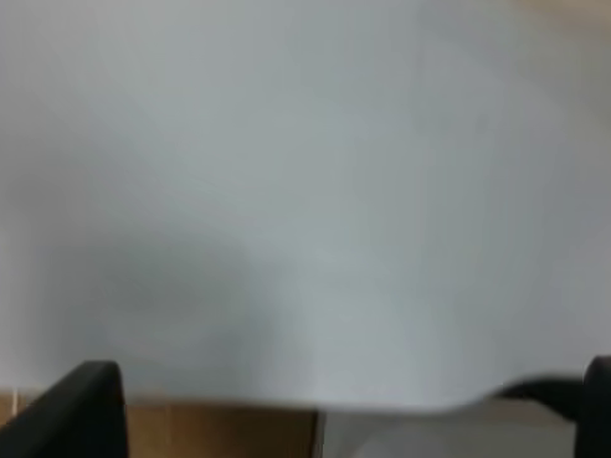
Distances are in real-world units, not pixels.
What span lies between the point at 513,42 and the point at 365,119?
6.7cm

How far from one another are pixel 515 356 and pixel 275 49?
18.3 cm

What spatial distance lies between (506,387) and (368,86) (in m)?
0.162

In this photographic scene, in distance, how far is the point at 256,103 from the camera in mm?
317

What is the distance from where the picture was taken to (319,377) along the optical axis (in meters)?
0.365

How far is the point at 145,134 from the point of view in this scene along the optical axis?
0.323 m

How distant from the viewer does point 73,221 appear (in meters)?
0.338

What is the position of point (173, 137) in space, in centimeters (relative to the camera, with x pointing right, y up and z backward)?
(-5.6, 3.9, -32.3)

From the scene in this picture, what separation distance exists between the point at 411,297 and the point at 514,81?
0.352 ft

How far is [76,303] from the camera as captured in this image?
1.158ft

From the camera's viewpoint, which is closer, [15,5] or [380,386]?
[15,5]

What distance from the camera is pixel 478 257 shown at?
0.341m

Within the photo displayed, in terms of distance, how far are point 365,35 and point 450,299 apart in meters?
0.127

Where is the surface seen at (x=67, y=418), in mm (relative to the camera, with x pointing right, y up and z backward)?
(-31, -25, -101)

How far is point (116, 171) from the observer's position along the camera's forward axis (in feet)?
1.081

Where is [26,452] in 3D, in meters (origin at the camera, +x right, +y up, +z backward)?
(-0.034, -0.027, -0.093)

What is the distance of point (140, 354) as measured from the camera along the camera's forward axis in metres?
0.362

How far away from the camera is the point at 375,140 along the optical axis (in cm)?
32.2

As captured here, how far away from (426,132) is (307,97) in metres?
0.053
